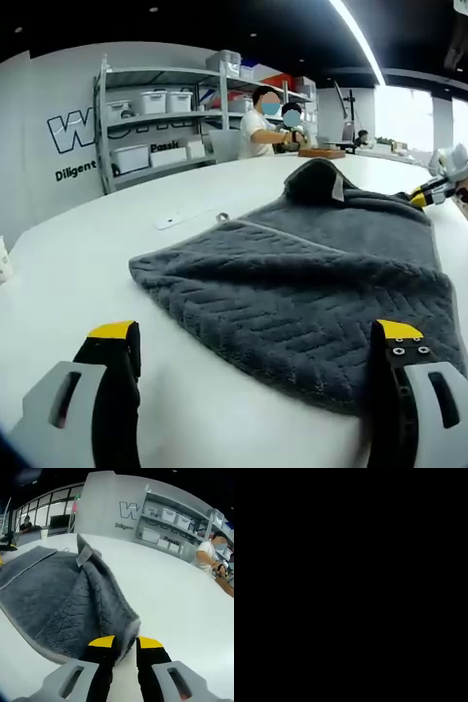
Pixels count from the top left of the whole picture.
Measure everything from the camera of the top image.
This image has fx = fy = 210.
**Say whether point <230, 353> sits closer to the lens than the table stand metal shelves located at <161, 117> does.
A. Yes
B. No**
A. Yes

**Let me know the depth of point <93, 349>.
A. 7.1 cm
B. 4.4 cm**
A. 7.1 cm

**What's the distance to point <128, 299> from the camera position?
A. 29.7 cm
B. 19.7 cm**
B. 19.7 cm

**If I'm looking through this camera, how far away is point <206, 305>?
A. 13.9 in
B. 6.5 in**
B. 6.5 in

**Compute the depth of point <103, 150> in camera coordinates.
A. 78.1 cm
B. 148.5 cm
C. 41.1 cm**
B. 148.5 cm

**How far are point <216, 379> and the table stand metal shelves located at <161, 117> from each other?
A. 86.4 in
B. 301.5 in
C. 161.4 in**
A. 86.4 in

